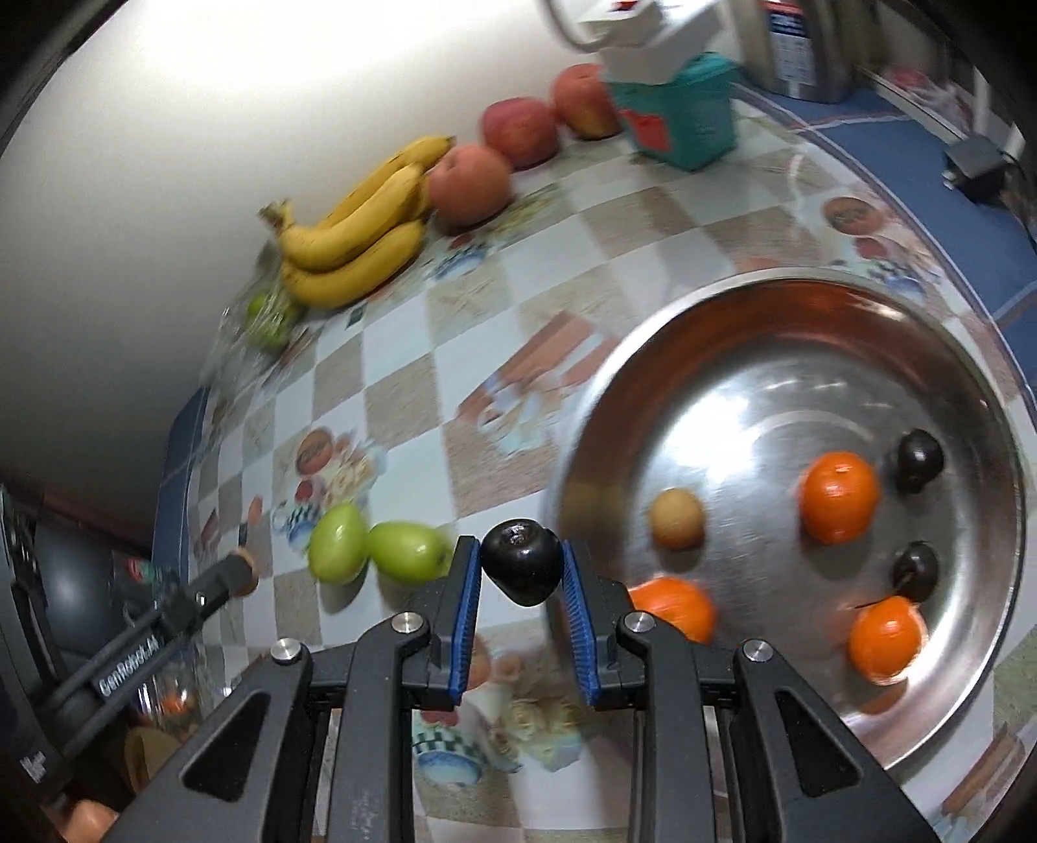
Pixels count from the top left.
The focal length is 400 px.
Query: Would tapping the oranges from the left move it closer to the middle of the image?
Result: No.
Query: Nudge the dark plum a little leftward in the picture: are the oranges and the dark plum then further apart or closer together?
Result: Further apart.
